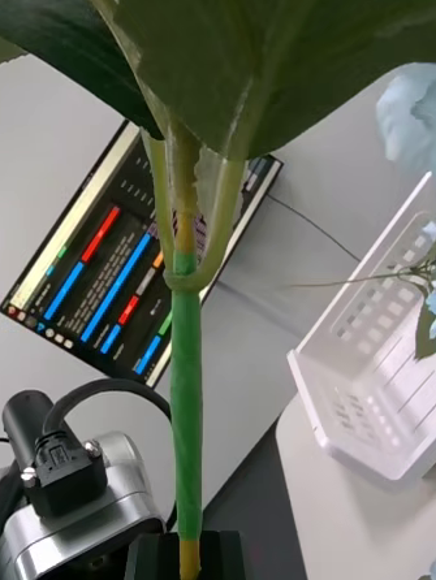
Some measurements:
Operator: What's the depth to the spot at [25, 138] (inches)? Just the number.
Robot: 82.9
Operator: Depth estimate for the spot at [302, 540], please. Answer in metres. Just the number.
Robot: 0.742
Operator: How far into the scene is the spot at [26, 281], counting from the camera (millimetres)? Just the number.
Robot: 1879
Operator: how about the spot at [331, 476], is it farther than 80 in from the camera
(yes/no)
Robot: No.
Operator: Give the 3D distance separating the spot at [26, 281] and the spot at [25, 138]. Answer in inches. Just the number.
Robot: 25.9
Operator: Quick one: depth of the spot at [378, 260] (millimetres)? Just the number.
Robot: 769
